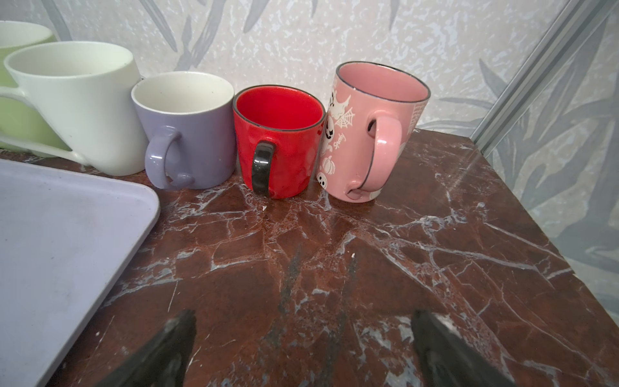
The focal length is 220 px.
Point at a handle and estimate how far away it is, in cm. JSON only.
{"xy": [265, 148], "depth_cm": 17.1}
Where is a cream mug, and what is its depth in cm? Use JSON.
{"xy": [76, 79], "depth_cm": 16.1}
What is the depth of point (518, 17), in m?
0.324
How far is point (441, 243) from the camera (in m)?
0.235
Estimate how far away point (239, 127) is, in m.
0.193
